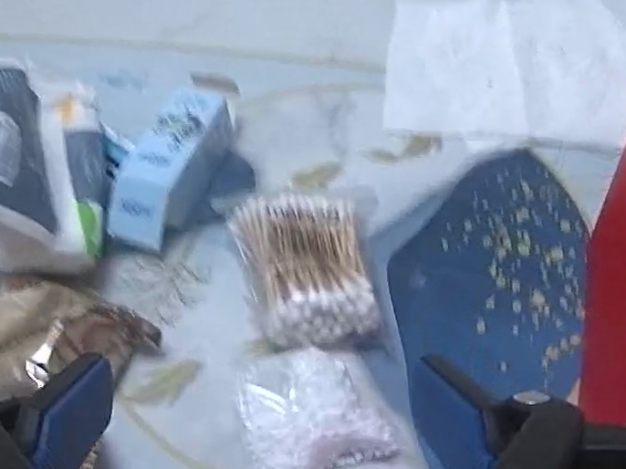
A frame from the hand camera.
To centre the grey-white pack in a zoomed-in view, which direction should the view window pan, left or right? left
Which vertical edge of the frame is not the closest one to the light blue box at <172, 170>, left or right? right
